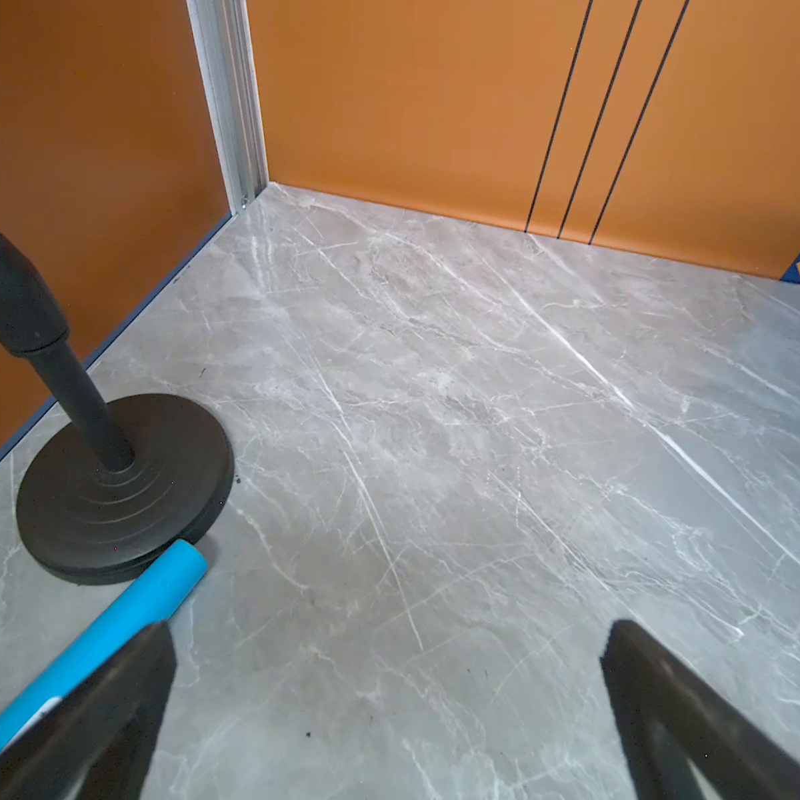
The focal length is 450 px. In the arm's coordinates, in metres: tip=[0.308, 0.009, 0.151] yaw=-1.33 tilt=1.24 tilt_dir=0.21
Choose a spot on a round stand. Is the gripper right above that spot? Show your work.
Round stand: pixel (127, 491)
Going straight down, the gripper lands at: (367, 752)
Offset right in the picture ~ -0.134 m
Offset up in the picture ~ 0.104 m
Picture right, in the arm's axes = (cos(yaw), sin(yaw)) = (cos(-1.33), sin(-1.33)) = (0.238, -0.971)
Picture up, in the arm's axes = (-sin(yaw), cos(yaw)) = (0.971, 0.238)
Move = offset right * picture right + offset up * picture up = -0.134 * (0.238, -0.971) + 0.104 * (0.971, 0.238) = (0.069, 0.155) m
New position = tip + move = (0.308, 0.009) + (0.069, 0.155) = (0.377, 0.164) m
Distance to move = sqrt(0.069**2 + 0.155**2) = 0.170 m
Lined up (within 0.02 m)? 0.170 >= 0.02, so no
